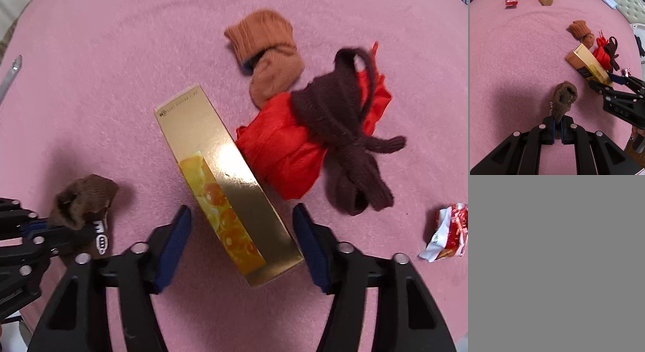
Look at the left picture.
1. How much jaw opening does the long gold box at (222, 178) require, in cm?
approx. 3.1 centimetres
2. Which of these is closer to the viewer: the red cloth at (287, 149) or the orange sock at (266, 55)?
the red cloth
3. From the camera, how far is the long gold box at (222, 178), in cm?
approx. 10.0 centimetres
